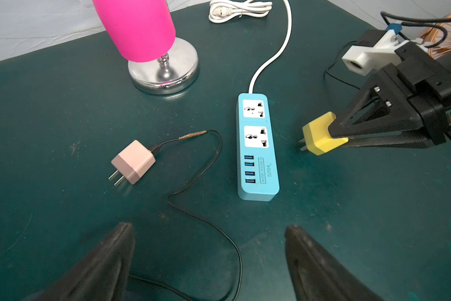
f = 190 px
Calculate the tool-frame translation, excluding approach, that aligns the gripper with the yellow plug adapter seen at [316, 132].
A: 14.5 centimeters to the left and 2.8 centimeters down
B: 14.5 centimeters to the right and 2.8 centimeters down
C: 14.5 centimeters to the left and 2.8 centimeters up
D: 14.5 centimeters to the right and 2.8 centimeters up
B

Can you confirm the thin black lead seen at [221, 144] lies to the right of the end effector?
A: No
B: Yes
B

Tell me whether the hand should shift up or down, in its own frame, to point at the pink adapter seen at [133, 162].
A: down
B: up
A

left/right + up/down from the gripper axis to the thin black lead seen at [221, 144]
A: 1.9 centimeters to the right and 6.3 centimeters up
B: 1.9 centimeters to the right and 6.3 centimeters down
B

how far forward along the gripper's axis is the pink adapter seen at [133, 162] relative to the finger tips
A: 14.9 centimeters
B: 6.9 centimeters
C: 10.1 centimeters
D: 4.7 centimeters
A

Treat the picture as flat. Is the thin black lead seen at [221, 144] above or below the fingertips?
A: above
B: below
A

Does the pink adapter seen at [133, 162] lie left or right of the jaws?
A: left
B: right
A

